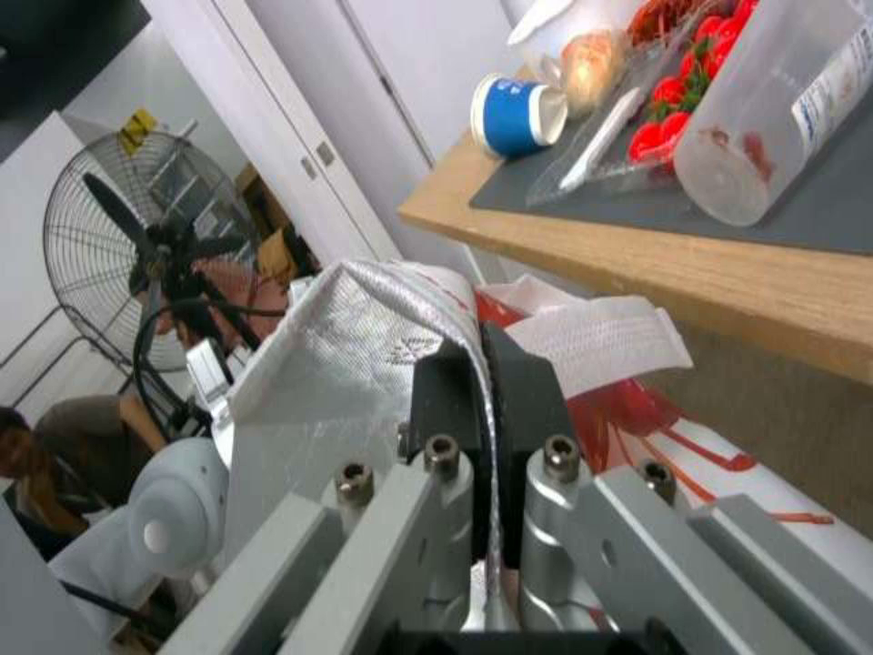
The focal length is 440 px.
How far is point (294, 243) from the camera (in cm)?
226.1
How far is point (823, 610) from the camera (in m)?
0.06
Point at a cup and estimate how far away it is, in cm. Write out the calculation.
Pixel: (516, 115)
Edges: (471, 110), (563, 129)
Size in the image = √((563 - 471)² + (129 - 110)²) = 94 px
Real size ≈ 12.3 cm
Distance = focal length · real size / size in the image = 440 · 12.3 / 94 = 57.6 cm
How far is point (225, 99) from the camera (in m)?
1.19
